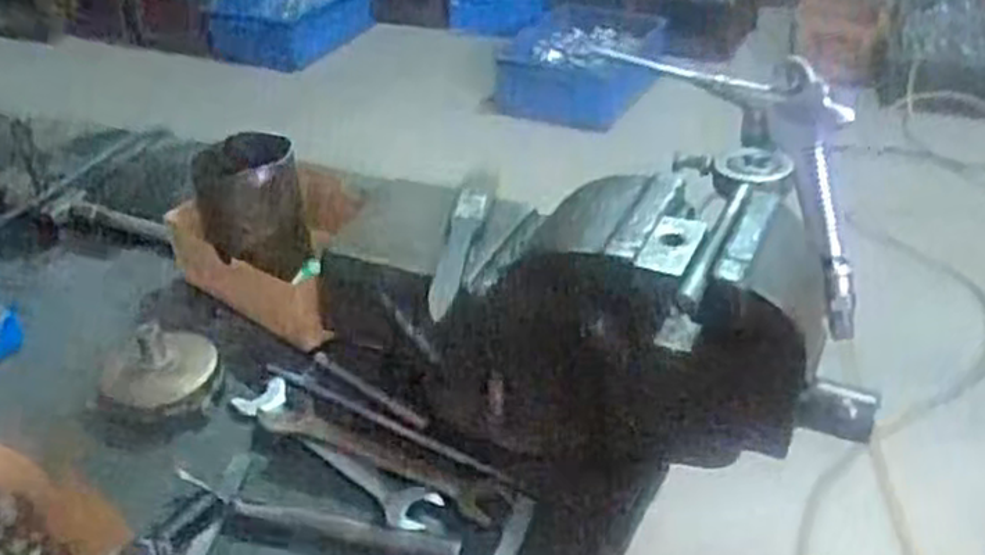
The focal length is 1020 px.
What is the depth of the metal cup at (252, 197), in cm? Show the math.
Opposite edges: (260, 132), (261, 271)
Physical size parallel to the image plane: about 10.6 cm
Size in pixels = sqrt((261 - 260)^2 + (271 - 132)^2) = 139 px
Distance = focal length * physical size / size in pixels = 1020 * 10.6 / 139 = 77.8 cm
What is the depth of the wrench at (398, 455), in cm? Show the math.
Opposite edges: (230, 399), (492, 525)
Physical size parallel to the image plane: about 17.8 cm
Size in pixels = sqrt((492 - 230)^2 + (525 - 399)^2) = 291 px
Distance = focal length * physical size / size in pixels = 1020 * 17.8 / 291 = 62.4 cm
